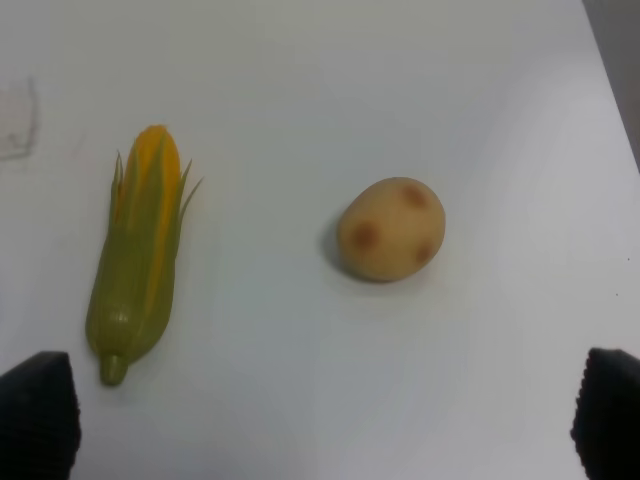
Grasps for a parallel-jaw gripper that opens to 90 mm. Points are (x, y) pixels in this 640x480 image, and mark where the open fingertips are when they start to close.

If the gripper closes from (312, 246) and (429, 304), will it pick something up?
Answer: No

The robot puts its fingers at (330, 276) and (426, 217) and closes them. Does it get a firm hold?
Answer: No

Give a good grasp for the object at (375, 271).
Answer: [[325, 222], [456, 245]]

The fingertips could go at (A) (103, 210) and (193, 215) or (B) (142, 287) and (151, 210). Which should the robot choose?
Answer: A

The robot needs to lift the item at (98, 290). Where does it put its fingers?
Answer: [[98, 252], [194, 244]]

